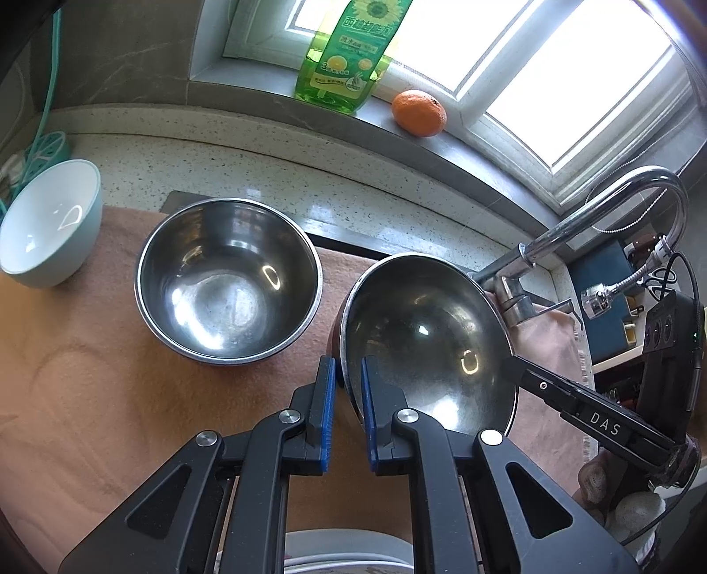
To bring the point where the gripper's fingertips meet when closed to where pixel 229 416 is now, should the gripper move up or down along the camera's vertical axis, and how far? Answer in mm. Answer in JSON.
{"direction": "down", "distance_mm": 46}

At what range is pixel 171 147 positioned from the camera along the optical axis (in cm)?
25.8

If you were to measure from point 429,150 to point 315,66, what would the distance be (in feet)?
0.610

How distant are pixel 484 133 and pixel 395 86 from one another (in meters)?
0.197

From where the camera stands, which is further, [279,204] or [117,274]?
[279,204]

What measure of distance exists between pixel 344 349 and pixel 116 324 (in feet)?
0.537

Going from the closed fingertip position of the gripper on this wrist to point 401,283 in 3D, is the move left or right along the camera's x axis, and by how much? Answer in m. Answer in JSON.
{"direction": "right", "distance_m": 0.036}

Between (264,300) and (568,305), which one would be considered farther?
(568,305)

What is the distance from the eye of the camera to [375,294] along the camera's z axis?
0.171m

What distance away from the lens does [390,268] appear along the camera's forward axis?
0.169 m

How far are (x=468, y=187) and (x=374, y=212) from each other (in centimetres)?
16.2

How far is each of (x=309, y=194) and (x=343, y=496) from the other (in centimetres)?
31.1

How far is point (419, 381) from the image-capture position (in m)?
0.176

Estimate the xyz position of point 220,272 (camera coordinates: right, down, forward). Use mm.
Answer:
(-89, -14, 173)

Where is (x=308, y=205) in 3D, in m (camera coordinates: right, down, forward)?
(-0.047, -0.101, 0.303)

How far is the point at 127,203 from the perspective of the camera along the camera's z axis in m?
0.208

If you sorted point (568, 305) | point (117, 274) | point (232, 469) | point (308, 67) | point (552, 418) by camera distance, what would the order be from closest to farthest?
point (232, 469)
point (117, 274)
point (308, 67)
point (552, 418)
point (568, 305)

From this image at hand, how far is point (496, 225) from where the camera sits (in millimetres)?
418

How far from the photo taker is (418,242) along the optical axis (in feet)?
1.164

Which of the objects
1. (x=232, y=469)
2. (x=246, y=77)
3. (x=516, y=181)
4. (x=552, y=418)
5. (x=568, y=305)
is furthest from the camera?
(x=516, y=181)

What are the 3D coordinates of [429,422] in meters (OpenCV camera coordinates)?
(0.025, 0.040, 0.073)

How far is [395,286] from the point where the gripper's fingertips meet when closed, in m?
0.070

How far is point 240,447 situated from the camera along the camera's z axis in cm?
6.5

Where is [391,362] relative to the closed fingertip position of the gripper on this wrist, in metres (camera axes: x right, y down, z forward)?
(0.028, 0.011, 0.041)

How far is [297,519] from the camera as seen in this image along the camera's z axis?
135mm

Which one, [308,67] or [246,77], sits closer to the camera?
[308,67]

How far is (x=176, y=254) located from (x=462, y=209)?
39.5 cm
